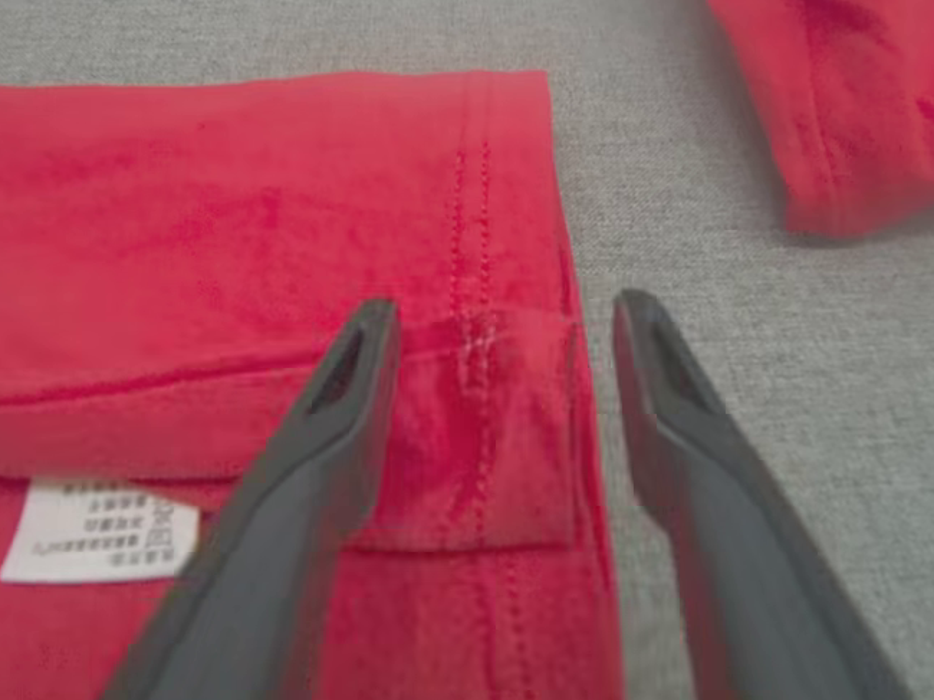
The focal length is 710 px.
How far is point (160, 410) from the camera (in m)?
0.102
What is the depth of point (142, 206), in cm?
13.6
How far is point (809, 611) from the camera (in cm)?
6.1
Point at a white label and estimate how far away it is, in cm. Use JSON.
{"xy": [102, 531], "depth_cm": 10.1}
